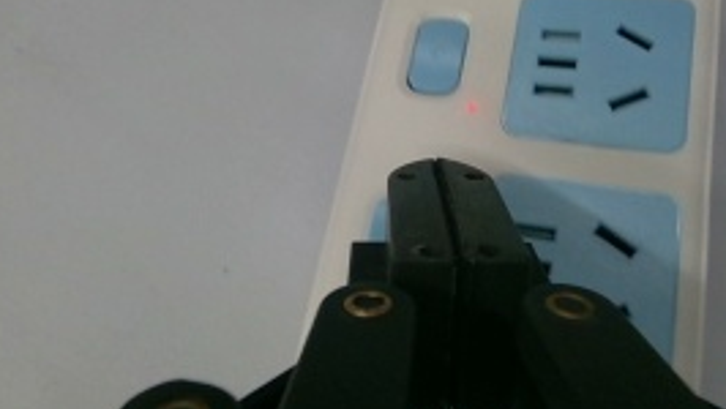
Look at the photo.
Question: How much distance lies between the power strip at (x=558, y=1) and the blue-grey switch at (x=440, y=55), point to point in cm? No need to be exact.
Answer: 3 cm

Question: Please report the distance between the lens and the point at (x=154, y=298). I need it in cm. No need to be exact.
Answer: 16 cm

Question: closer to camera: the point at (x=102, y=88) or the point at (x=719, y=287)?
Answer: the point at (x=719, y=287)

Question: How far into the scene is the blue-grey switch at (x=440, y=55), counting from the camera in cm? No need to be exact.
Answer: 12 cm

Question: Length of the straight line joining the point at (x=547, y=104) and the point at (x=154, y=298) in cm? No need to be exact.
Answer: 11 cm

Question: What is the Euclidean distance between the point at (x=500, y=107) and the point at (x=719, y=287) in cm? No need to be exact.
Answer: 6 cm

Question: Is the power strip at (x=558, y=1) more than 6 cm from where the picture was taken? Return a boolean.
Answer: true

